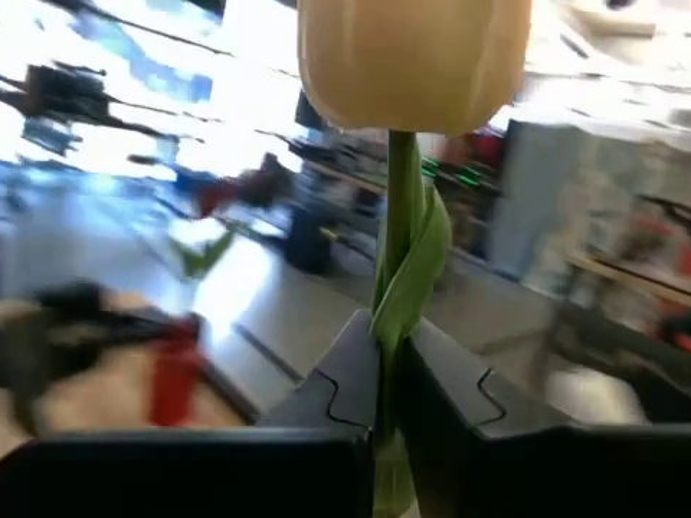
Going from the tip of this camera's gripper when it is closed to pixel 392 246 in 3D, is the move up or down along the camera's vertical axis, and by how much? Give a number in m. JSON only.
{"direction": "up", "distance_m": 0.020}

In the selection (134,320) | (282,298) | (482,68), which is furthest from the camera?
(282,298)

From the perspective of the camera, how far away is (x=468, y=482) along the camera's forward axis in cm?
6.1

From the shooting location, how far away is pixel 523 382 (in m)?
2.80

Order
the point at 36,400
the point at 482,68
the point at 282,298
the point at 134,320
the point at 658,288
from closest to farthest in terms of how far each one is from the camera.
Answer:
the point at 482,68, the point at 36,400, the point at 134,320, the point at 658,288, the point at 282,298

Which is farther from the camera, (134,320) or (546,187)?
(546,187)

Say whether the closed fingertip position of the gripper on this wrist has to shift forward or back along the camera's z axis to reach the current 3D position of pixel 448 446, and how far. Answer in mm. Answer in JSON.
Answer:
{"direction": "back", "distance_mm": 42}

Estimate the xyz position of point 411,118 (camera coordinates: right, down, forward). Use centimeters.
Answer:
(1.2, -2.5, 8.3)

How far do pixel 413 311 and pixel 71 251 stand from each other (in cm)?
349.1

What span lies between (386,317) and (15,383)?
0.795ft

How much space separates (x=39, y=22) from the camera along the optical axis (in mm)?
3651

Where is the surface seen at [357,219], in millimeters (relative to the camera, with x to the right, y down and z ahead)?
(97, -311, 3672)

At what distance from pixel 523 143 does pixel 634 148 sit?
3.633ft

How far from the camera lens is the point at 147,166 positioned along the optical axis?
449.3 cm

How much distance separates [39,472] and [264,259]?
386.2cm

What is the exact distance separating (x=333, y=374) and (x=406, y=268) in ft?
0.09

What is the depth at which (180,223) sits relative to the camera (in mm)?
4248

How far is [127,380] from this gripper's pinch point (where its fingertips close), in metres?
0.60

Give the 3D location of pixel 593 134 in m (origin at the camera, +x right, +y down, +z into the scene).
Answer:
(2.524, -1.265, 4.686)

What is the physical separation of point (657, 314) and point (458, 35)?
3.22 m

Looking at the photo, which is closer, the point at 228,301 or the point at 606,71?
the point at 228,301

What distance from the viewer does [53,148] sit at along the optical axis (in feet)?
12.96

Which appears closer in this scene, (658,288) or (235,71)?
(658,288)

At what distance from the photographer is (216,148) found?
4.87 meters

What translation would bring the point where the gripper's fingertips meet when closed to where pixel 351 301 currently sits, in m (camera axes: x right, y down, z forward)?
(0.036, 0.289, 3.294)

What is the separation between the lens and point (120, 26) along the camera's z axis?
13.379 feet

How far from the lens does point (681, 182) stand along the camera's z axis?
4.19 m
